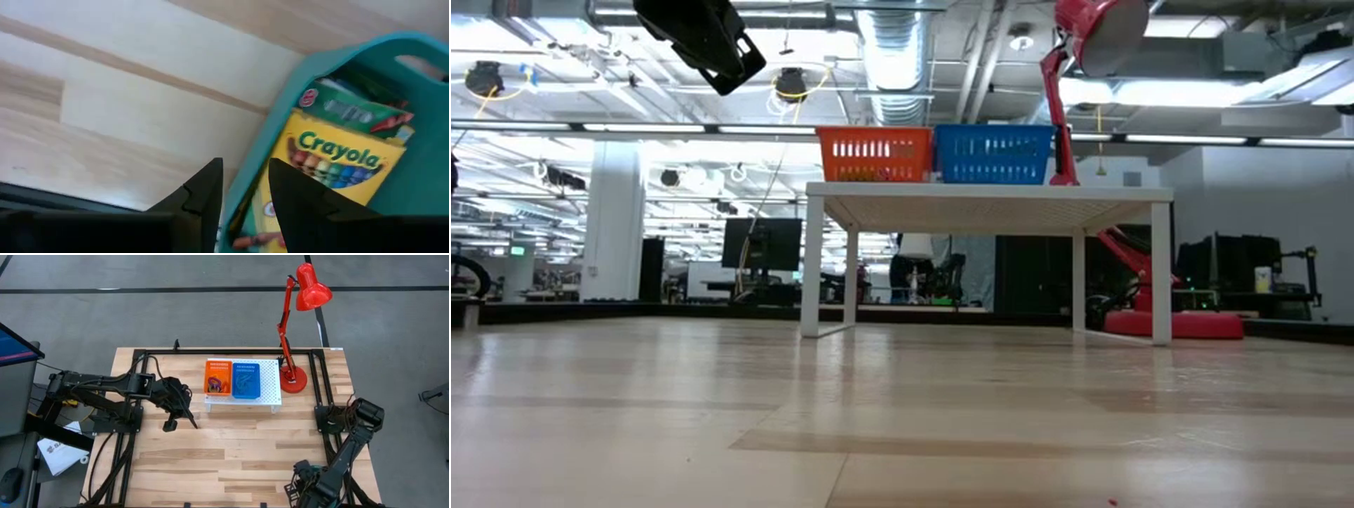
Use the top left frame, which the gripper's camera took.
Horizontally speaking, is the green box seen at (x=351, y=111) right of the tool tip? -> yep
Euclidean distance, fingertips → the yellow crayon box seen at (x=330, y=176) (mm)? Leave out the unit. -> 51
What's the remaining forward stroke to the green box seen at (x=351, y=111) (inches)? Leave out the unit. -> 0.8
